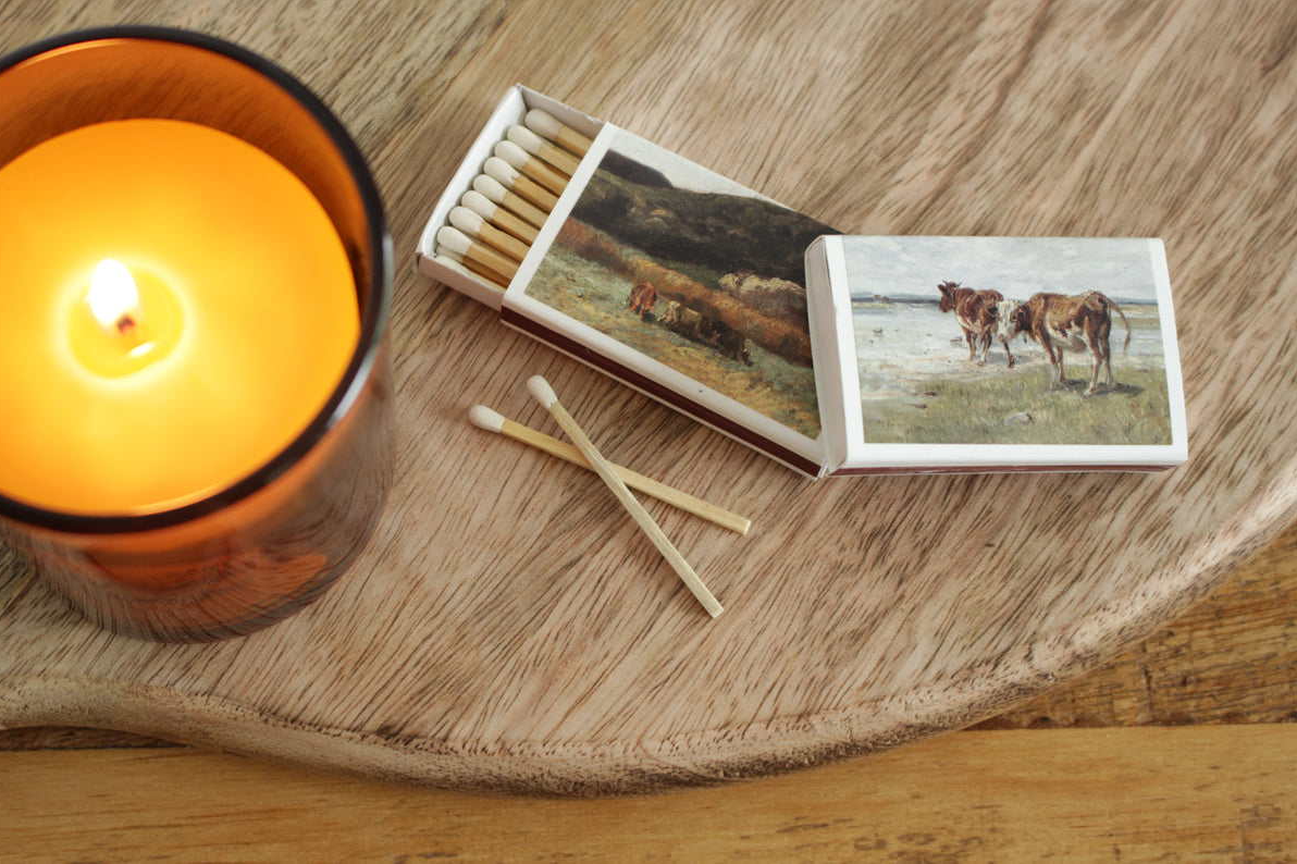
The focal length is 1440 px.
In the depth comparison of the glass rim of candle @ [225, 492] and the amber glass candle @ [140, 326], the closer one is the glass rim of candle.
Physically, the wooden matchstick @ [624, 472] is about 5cm in length.
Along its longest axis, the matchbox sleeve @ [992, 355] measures 6cm.
